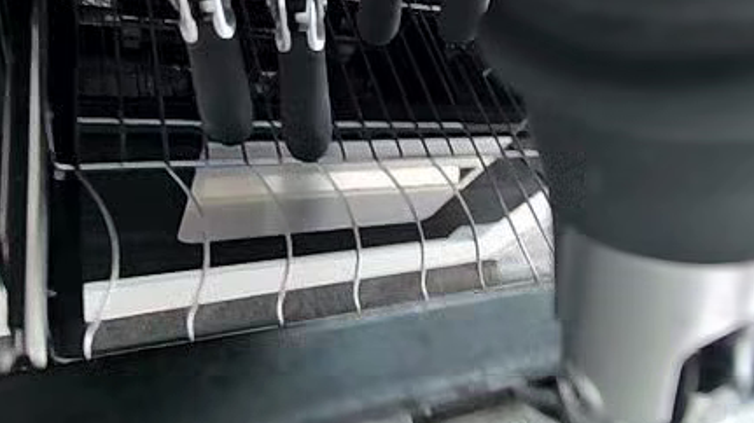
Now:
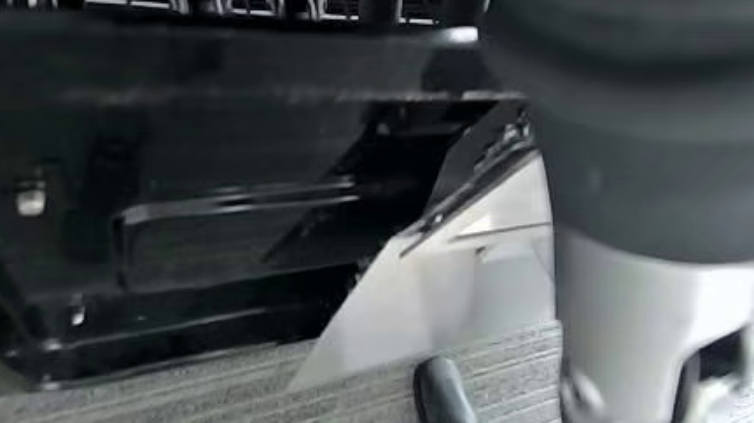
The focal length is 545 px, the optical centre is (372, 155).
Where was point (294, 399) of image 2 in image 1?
out of view
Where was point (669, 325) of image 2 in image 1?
on the gripper
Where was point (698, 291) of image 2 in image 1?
on the gripper
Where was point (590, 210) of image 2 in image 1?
on the gripper
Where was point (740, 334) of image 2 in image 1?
on the gripper
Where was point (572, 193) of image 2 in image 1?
on the gripper
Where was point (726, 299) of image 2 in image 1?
on the gripper
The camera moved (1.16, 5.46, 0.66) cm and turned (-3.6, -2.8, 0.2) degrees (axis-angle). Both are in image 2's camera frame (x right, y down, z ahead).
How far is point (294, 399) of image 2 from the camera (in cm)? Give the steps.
Same point in image 1: out of view, so can't triangulate
Estimated depth ~ 70.1 cm
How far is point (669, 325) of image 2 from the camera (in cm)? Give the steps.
Same point in image 1: it moves with the camera, so can't triangulate
Estimated depth ~ 7.8 cm
